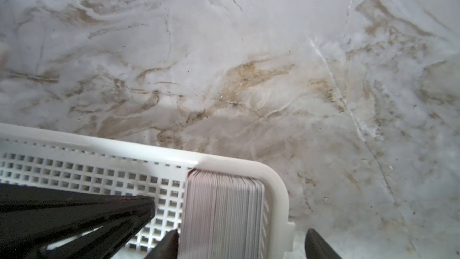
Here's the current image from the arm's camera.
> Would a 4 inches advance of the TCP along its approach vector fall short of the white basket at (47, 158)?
No.
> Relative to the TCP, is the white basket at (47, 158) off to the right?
No.
